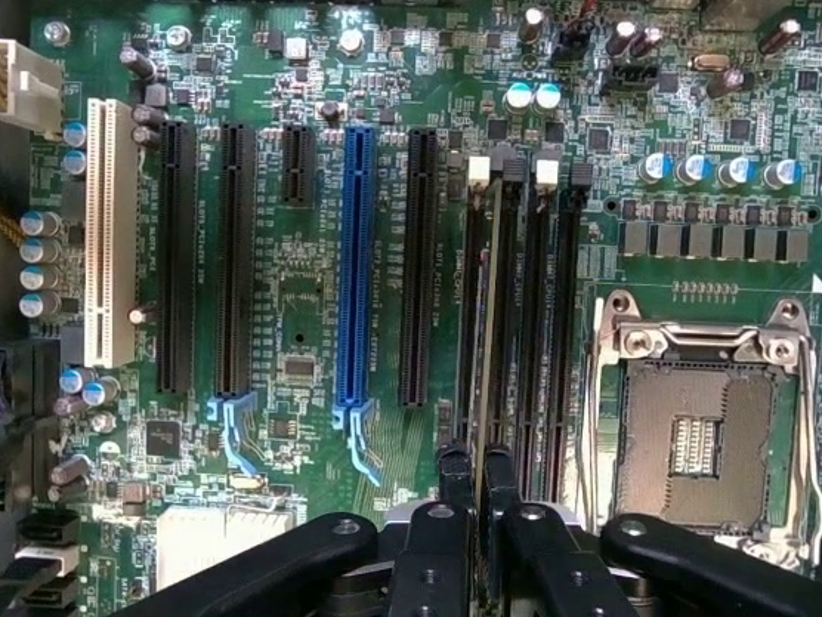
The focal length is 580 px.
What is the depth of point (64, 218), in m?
0.196
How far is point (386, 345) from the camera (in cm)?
19.7
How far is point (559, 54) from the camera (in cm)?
18.4
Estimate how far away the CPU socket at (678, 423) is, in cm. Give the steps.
Real size: about 7.4 cm
Endpoints: (587, 419), (814, 431)
Size in the image = sqrt((814 - 587)^2 + (431 - 419)^2) = 227 px
Depth = focal length * real size / size in the image = 580 * 7.4 / 227 = 18.9 cm
